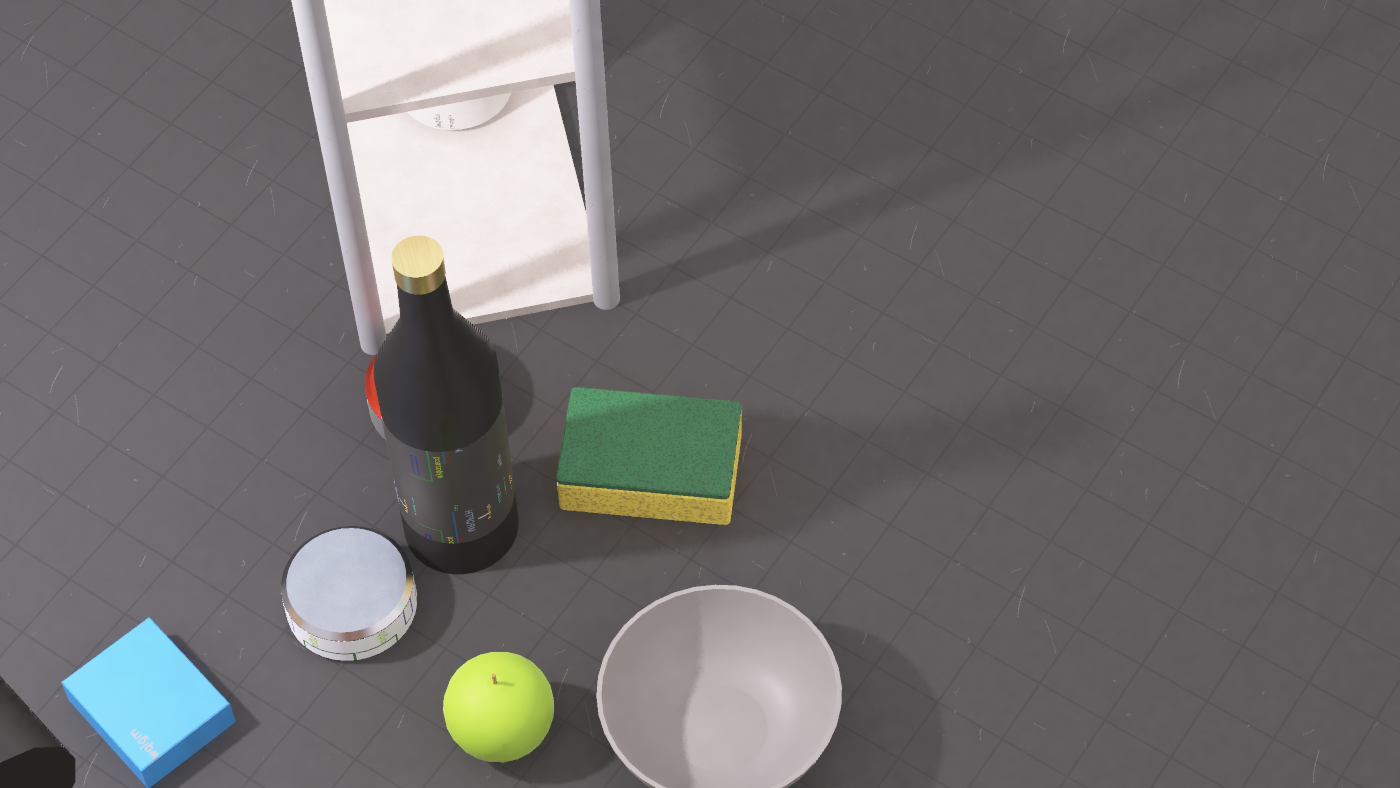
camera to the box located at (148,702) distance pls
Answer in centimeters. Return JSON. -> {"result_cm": 184}
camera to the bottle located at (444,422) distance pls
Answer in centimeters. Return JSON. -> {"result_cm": 176}
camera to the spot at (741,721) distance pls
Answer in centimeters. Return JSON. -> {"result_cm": 185}
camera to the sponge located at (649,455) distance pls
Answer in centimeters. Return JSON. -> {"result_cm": 192}
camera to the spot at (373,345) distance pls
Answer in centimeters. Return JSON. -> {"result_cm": 200}
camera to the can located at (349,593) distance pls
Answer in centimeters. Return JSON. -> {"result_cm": 187}
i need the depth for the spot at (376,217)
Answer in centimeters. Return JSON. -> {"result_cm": 207}
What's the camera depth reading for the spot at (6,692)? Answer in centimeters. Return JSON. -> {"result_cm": 120}
